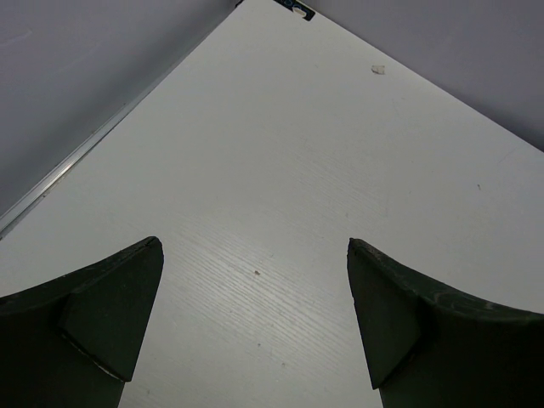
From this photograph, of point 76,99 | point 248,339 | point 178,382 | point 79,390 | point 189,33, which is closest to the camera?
point 79,390

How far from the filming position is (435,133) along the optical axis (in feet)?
1.863

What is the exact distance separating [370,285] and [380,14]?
0.613m

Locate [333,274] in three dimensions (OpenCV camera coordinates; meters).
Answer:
(0.086, 0.085, 0.420)

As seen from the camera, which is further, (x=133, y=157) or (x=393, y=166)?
(x=393, y=166)

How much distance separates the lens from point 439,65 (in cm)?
60.3

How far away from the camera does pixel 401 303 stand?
9.1cm

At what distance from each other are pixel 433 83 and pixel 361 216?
1.158ft

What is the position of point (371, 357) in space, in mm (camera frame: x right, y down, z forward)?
(37, 53, 117)

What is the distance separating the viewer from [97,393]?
92mm

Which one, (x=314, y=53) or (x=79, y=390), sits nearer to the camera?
(x=79, y=390)

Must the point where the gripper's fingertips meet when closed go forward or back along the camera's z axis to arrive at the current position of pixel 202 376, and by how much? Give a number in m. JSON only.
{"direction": "forward", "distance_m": 0.192}

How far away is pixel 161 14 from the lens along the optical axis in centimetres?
47.1

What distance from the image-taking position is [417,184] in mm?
512

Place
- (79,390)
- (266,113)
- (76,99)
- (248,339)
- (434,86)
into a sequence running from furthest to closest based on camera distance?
(434,86), (266,113), (76,99), (248,339), (79,390)

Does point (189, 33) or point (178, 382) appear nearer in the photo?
point (178, 382)

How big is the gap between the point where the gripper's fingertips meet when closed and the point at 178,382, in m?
0.258

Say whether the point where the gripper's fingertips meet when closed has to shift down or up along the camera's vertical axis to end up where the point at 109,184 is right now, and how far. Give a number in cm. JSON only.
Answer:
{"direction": "up", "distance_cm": 4.4}

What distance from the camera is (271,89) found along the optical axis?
1.700ft

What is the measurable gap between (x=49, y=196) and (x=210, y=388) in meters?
0.276

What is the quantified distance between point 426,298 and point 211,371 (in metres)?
0.318

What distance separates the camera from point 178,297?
0.367 meters

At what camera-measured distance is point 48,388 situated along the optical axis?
73 mm

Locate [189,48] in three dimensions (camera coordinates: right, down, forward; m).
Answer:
(-0.124, -0.260, 0.542)

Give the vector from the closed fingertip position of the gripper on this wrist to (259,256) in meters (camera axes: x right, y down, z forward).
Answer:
(-0.002, 0.043, 0.258)

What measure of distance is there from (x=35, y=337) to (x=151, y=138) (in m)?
0.400
